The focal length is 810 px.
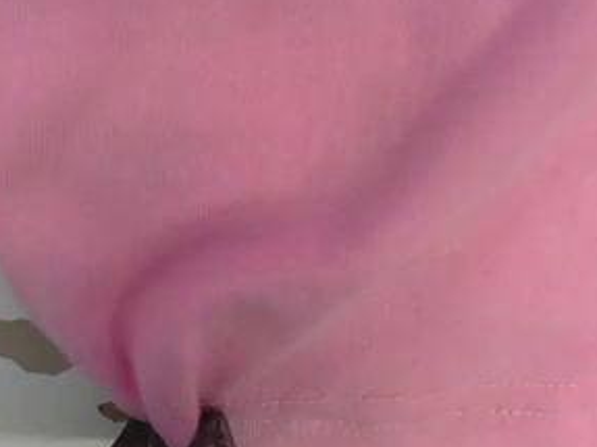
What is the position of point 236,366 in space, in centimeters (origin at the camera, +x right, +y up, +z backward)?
(-1.1, -2.4, -13.5)

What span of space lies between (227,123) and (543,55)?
4.5cm

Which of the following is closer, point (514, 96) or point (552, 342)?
point (514, 96)

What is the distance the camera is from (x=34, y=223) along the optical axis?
0.118 metres

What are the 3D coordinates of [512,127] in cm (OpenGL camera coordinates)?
(3.1, 1.4, -12.3)

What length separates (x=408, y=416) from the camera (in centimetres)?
15.3

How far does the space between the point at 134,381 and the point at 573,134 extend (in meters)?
0.080

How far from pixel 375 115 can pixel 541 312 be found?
50mm

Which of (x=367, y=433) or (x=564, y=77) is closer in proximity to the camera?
(x=564, y=77)

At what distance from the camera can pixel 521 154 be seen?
12.6 cm

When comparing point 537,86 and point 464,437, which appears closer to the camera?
point 537,86

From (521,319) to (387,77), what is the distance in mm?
53

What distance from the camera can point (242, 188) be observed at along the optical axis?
0.122 metres

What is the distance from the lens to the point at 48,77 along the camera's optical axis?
0.108m

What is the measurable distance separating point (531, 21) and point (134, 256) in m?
0.066

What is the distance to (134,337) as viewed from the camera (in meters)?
0.128

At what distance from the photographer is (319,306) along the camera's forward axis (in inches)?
5.18

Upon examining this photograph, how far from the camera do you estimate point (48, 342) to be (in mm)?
132

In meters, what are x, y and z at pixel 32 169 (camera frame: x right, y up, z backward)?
(-0.038, 0.008, -0.114)

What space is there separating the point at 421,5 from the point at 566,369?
3.01 inches

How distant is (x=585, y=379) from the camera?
6.14 inches
